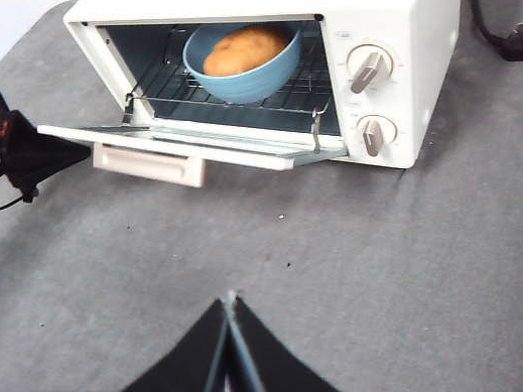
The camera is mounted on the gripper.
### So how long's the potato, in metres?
0.086 m

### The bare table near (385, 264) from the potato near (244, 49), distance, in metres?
0.245 m

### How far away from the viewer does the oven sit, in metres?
0.364 m

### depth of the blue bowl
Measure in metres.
0.434 m

